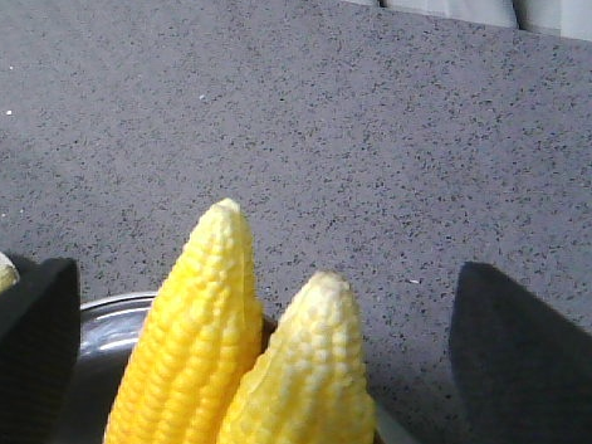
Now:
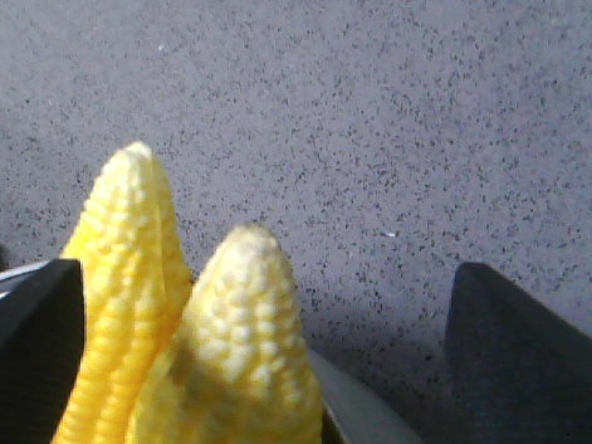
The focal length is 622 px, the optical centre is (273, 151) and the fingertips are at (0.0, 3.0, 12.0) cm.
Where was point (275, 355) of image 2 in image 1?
[345, 374]
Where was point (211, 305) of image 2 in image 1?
[298, 332]
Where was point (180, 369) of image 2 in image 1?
[270, 382]
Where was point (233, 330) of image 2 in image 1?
[315, 352]
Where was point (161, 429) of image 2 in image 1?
[254, 430]
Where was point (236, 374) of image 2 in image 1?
[317, 387]
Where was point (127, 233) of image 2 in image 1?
[219, 272]
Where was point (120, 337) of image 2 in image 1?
[209, 358]
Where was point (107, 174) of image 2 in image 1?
[204, 223]
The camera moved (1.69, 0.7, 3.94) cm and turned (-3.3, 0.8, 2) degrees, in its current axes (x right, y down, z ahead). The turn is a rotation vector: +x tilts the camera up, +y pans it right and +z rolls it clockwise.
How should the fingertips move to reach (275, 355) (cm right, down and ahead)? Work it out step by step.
Same point in image 1: (345, 374)
Lens distortion: small
With the camera's turn undone = (345, 374) rotated by (3.3, -0.8, -2) degrees = (342, 332)
Parallax in x = 342 − 275 = 67 px
Pixels from centre = 342 − 273 = 69 px
Depth = (focal length × move right − pixels from centre × move ahead) ÷ parallax = (622 × 1.69 − 69 × 3.94) ÷ 67 = (1051.18 − 271.86) ÷ 67 = 779.32 ÷ 67 = 11.6 cm
Right of the camera = (x − centre x) × depth ÷ focal length = (275 − 273) × 11.6 ÷ 622 = 0.0 cm
Down from the camera = (y − centre y) × depth ÷ focal length = (355 − 151) × 11.6 ÷ 622 = 3.8 cm
Offset = (right, down, depth) − fingertips = (0.0, 3.8, 11.6) − (0.0, 3.0, 12.0) = (0.0, 0.8, -0.4) cm
Between the fingers? yes
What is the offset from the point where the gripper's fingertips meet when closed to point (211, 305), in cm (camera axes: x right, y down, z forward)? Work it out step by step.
Same point in image 1: (298, 332)
Lens distortion: small
With the camera's turn undone = (298, 332) rotated by (3.3, -0.8, -2) degrees = (295, 293)
Parallax in x = 295 − 211 = 84 px
Pixels from centre = 295 − 273 = 22 px
Depth = (focal length × move right − pixels from centre × move ahead) ÷ parallax = (622 × 1.69 − 22 × 3.94) ÷ 84 = (1051.18 − 86.68) ÷ 84 = 964.5 ÷ 84 = 11.5 cm
Right of the camera = (x − centre x) × depth ÷ focal length = (211 − 273) × 11.5 ÷ 622 = -1.1 cm
Down from the camera = (y − centre y) × depth ÷ focal length = (305 − 151) × 11.5 ÷ 622 = 2.8 cm
Offset = (right, down, depth) − fingertips = (-1.1, 2.8, 11.5) − (0.0, 3.0, 12.0) = (-1.1, -0.2, -0.5) cm
Between the fingers? yes
